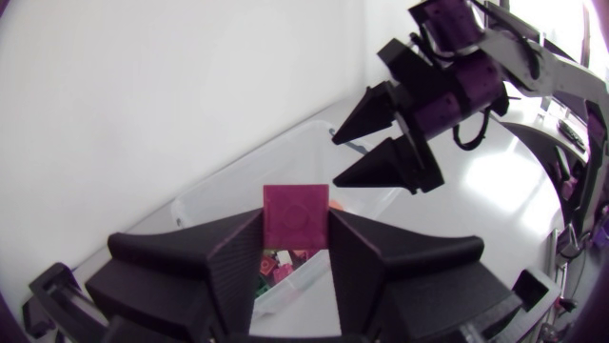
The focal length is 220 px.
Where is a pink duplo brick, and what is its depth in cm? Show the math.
Position in the image: (295, 201)
Edges: (296, 185), (296, 249)
Span in pixels = 249 - 185 = 64 px
Real span: about 3.0 cm
Depth = focal length * real span / span in pixels = 220 * 3.0 / 64 = 10.3 cm
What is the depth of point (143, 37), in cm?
30.5
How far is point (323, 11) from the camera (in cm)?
58.4
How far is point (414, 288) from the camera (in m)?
0.036
